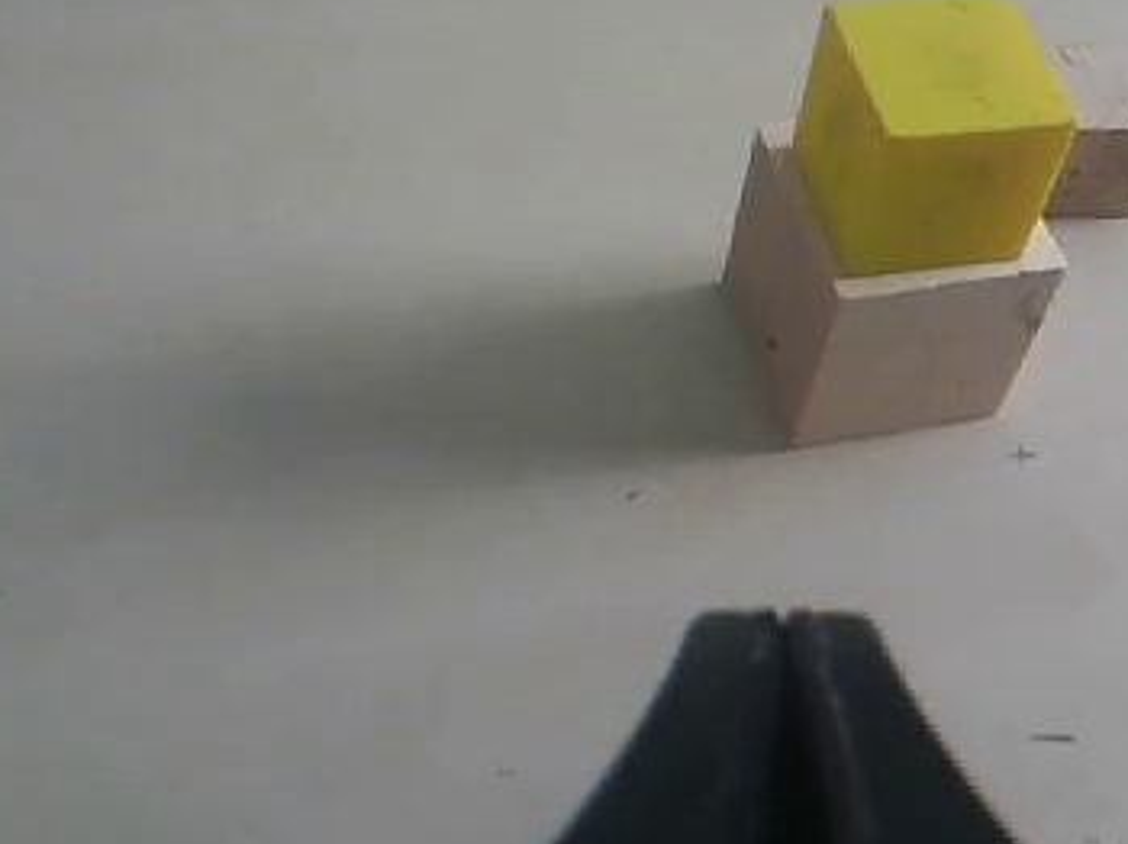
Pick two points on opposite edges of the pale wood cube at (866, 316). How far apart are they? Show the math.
True span ≈ 10.7 cm
Edge pixels: (726, 267), (1015, 369)
Span in the image = √((1015 − 726)² + (369 − 267)²) = 306 px
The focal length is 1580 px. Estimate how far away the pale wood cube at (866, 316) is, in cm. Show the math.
Distance = focal length × true span / span in the image = 1580 × 10.7 / 306 = 55.2 cm
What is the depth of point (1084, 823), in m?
0.465
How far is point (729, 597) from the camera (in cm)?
49.3
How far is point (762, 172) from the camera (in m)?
0.520
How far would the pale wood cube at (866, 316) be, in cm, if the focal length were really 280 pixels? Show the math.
Distance = focal length × true span / span in the image = 280 × 10.7 / 306 = 9.8 cm
